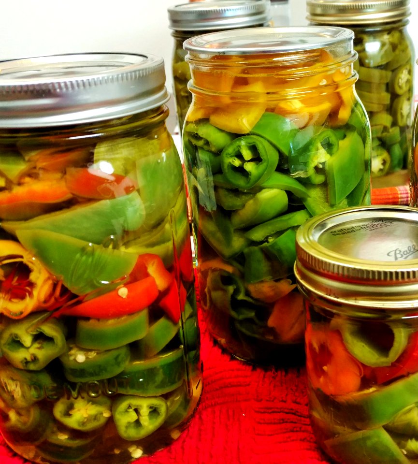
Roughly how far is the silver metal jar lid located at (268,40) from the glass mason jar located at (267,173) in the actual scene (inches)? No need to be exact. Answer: 3 inches
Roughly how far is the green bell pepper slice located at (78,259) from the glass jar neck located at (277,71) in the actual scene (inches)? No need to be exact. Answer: 5 inches
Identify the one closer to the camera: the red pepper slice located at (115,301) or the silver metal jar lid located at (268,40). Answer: the red pepper slice
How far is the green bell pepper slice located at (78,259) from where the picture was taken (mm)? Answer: 391 millimetres
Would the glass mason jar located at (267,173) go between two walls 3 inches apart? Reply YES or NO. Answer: NO
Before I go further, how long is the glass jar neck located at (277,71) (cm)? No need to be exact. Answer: 8 centimetres
